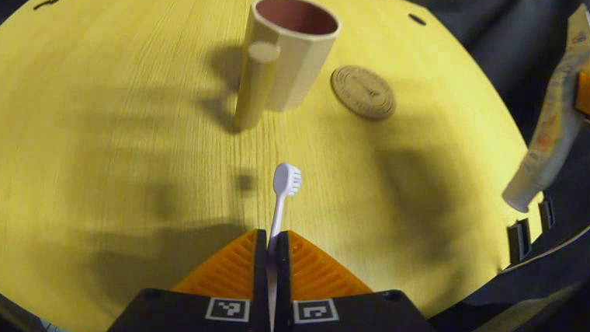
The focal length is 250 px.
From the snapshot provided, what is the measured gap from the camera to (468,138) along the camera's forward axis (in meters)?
0.315

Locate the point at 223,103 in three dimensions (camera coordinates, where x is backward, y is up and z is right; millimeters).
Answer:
(-218, 66, -66)

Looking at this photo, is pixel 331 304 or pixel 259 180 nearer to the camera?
pixel 331 304

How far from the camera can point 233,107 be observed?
0.719 feet

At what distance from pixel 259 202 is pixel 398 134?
18.0cm

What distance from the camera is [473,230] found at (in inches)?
9.66

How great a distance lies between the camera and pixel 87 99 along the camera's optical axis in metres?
0.173

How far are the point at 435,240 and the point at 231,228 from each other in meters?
0.206

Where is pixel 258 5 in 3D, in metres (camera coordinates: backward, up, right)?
(-0.154, 0.140, -0.026)

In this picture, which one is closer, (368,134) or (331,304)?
(331,304)

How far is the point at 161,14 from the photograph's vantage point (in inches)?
9.54

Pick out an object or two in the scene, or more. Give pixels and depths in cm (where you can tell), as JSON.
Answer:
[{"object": "wooden desktop", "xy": [90, 113], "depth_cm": 17.1}, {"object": "round coaster", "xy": [363, 92], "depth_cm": 28.0}, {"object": "tube", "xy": [556, 113]}, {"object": "white toothbrush", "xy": [286, 180], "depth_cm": 15.6}, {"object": "beige cup", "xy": [293, 54], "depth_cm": 16.0}]

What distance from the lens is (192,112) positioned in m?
0.206

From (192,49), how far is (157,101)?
0.294ft

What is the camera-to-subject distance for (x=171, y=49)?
8.86 inches

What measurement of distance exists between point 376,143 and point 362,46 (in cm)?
19.1

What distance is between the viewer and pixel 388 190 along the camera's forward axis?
23.4 centimetres
